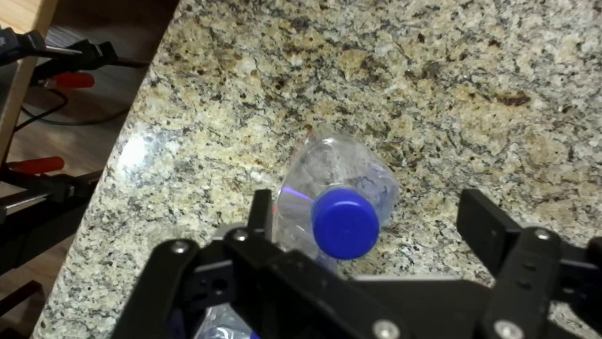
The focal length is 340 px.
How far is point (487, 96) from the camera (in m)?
0.32
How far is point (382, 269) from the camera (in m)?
0.35
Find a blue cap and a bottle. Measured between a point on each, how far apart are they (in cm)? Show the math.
Blue cap: pixel (344, 214), depth ≈ 15.0 cm
Bottle: pixel (339, 191), depth ≈ 16.0 cm
Offset in the image plane ≈ 1.0 cm
Depth offset = 16.0 − 15.0 = 1.0 cm
Straight-line distance = √(offset in the image plane² + depth offset²) = √(1.0² + 1.0²) = 1.4 cm
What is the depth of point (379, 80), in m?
0.31
